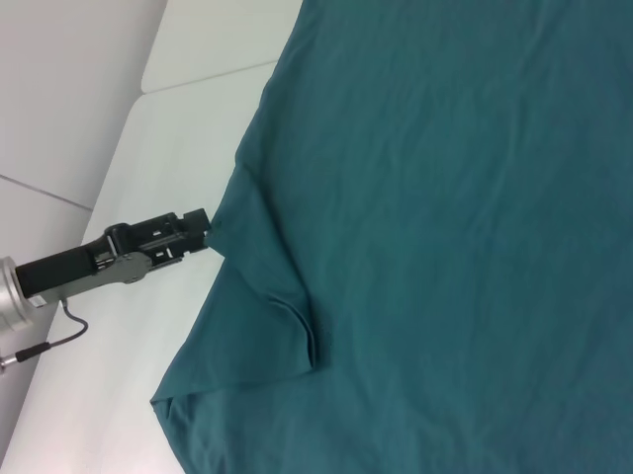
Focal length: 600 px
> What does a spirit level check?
A spirit level checks whether a surface is perfectly horizontal or vertical.
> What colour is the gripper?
The gripper is mostly black.
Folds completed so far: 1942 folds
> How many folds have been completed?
1942 folds have been completed.
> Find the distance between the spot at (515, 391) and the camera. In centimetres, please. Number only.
31.4
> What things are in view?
A large cloth, a robot arm with a gripper, a thin cable and a white surface are in view.
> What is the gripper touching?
The gripper is at the edge of a piece of fabric and seems to be gripping it.
